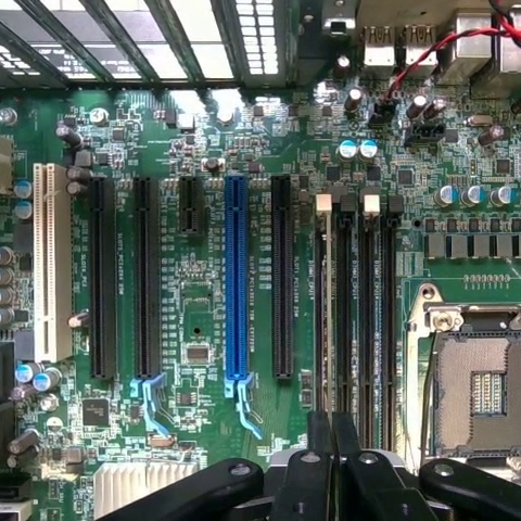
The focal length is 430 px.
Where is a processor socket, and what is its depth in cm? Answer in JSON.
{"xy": [490, 380], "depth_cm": 19.8}
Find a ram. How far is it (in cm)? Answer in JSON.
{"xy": [327, 305], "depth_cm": 19.0}
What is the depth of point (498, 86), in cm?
18.4
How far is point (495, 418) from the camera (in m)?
0.20
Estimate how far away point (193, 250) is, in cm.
19.8
